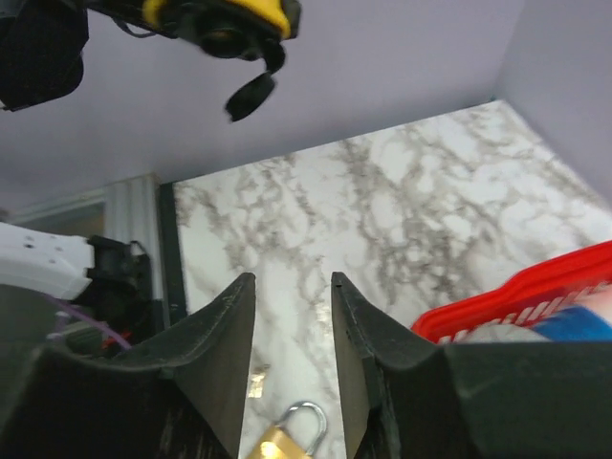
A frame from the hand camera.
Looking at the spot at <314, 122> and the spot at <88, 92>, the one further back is the spot at <314, 122>.
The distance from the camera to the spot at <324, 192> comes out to 68.4 cm.
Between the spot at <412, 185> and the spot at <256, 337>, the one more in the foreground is the spot at <256, 337>.
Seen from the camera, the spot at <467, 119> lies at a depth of 77.2 cm.
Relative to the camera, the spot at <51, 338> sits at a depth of 55.3 cm.
